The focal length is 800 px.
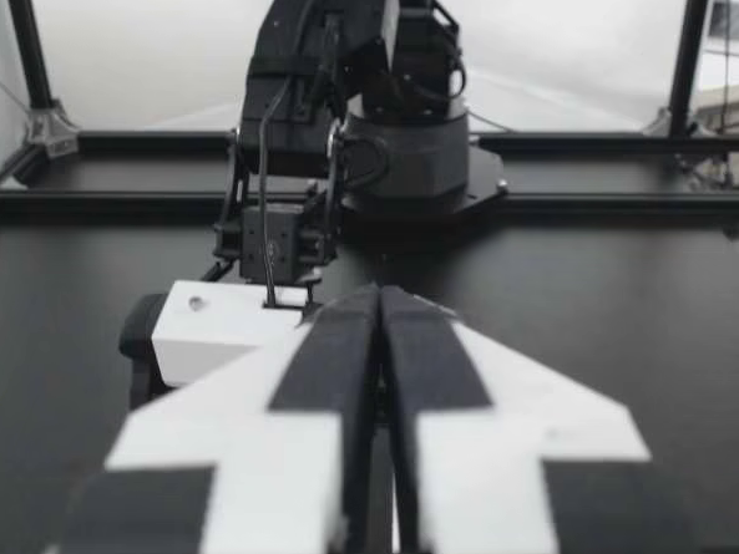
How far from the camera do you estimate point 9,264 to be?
706 millimetres

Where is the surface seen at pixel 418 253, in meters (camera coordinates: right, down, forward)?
(0.043, -0.021, 0.708)

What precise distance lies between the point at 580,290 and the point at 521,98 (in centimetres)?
44.2

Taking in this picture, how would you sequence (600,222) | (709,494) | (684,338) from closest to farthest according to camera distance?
(709,494)
(684,338)
(600,222)

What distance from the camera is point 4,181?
0.823 metres

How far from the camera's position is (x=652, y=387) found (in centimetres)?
53.9

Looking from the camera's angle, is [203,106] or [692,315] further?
[203,106]

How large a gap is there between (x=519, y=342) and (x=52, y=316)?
0.363 metres

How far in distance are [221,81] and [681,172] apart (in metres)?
0.554

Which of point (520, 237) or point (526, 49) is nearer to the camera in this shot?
point (520, 237)

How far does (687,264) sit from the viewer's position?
2.230ft

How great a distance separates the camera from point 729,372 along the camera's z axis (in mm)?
550

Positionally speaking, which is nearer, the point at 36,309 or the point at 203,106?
the point at 36,309

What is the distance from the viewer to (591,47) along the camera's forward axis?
94.2cm

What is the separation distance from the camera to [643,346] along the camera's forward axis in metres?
0.581

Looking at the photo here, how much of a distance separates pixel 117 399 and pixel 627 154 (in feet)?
2.033

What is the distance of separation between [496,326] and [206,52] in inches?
22.09

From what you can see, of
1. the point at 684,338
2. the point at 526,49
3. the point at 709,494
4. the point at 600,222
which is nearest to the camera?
the point at 709,494

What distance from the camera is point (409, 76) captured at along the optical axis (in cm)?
67.0

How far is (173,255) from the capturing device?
713 mm

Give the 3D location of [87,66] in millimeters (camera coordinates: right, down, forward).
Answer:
(-332, -249, 944)

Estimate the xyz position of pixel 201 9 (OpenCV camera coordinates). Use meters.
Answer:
(-0.199, -0.317, 0.941)

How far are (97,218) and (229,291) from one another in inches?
18.04
